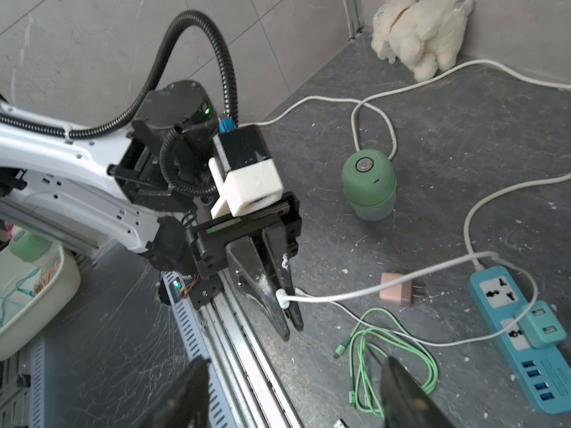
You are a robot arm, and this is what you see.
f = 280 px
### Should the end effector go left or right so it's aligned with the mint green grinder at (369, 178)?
The answer is right.

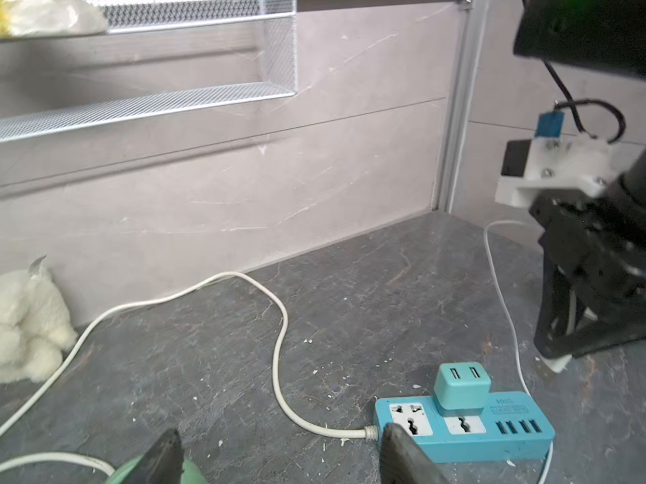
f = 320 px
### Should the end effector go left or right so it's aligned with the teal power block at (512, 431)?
The answer is right.

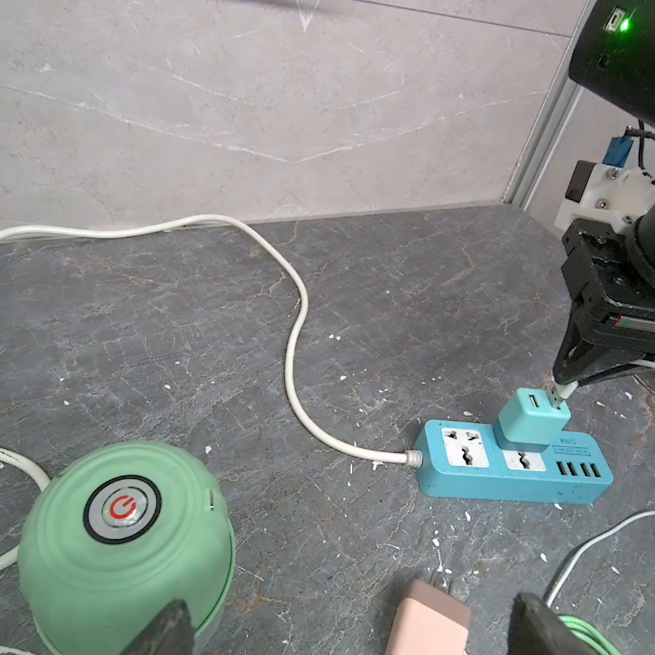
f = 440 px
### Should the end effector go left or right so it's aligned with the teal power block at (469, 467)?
The answer is right.

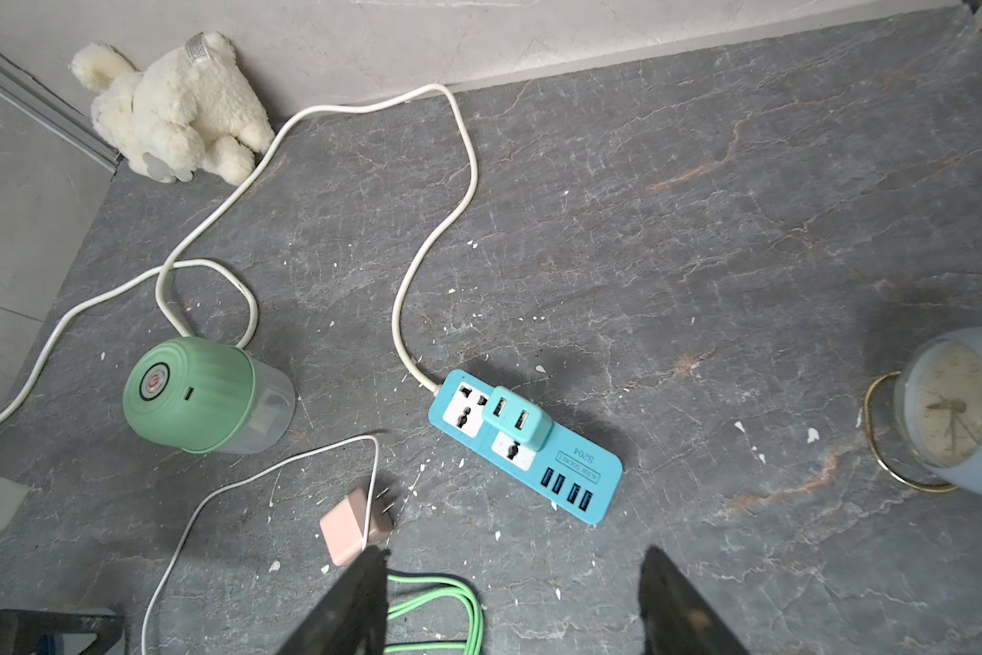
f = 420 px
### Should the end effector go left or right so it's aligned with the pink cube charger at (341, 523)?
The answer is left.

